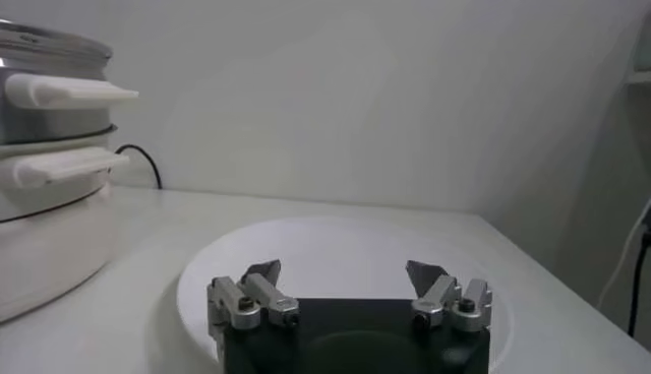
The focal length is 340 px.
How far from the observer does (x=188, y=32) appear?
0.589 metres

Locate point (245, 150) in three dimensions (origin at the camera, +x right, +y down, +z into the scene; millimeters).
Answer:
(-159, -76, 641)

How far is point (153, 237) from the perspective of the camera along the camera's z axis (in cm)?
43.9

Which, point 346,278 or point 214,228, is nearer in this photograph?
point 346,278

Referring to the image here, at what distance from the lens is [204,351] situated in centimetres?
23.6

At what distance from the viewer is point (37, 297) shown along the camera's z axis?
0.273 meters

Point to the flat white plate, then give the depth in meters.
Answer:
[336,238], 0.443 meters

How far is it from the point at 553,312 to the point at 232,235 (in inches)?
13.99

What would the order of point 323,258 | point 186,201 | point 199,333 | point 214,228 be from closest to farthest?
point 199,333
point 323,258
point 214,228
point 186,201

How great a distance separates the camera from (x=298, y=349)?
128 mm

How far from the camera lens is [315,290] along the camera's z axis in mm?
336

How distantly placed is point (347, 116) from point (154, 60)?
14.28 inches

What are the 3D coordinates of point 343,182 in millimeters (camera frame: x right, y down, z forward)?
(27, -16, 654)

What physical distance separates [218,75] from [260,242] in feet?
1.173

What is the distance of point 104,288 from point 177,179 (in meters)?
0.366

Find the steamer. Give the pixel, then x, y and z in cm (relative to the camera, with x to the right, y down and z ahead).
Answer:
(41, 103), at (-20.7, -6.3, 24.0)

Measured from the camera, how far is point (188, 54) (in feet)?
1.965

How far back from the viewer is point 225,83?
0.609 m

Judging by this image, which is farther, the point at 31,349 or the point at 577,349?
the point at 577,349
